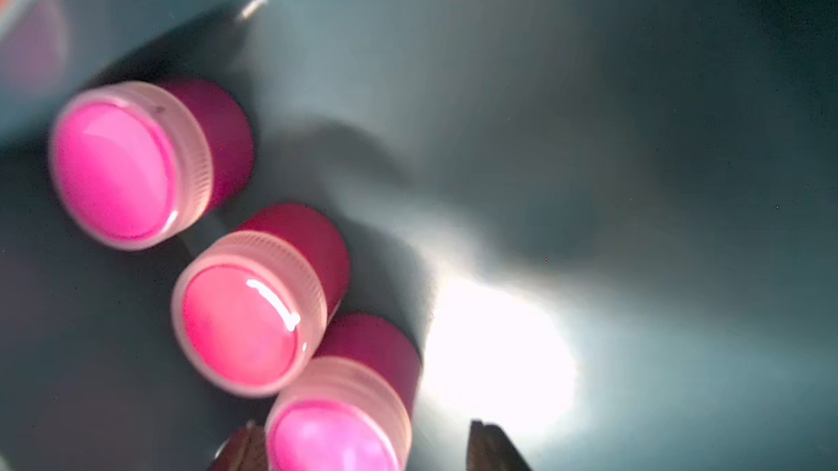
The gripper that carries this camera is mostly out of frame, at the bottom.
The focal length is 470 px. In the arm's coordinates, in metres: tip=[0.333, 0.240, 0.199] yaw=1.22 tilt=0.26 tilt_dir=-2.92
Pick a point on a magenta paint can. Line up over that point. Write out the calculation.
Magenta paint can: at (256, 298)
Going straight down, the gripper lands at: (398, 343)
Offset right in the image ≈ -0.031 m
Offset up in the image ≈ 0.024 m
Image right, in the arm's axes = (cos(yaw), sin(yaw)) = (cos(1.22), sin(1.22)) = (0.344, 0.939)
Image up, in the arm's axes = (-sin(yaw), cos(yaw)) = (-0.939, 0.344)
Move = offset right × image right + offset up × image up = -0.031 × (0.344, 0.939) + 0.024 × (-0.939, 0.344) = (-0.033, -0.021) m
Goal = tip + move = (0.333, 0.240) + (-0.033, -0.021) = (0.300, 0.219) m
Length of the move = √((-0.033)² + (-0.021)²) = 0.039 m
Lined up before moving (within 0.02 m)? 0.039 ≥ 0.02, so no
